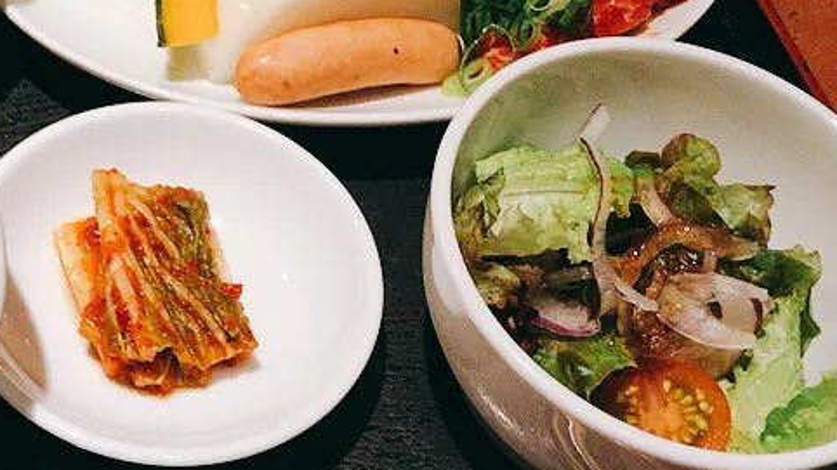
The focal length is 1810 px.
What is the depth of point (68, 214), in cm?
45.7
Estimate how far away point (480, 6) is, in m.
0.523
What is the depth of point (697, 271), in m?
0.429
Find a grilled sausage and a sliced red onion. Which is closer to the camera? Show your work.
Grilled sausage: at (346, 59), depth ≈ 48.3 cm
Sliced red onion: at (599, 207), depth ≈ 42.7 cm
Comparison: 42.7 < 48.3
Closer to the camera: sliced red onion
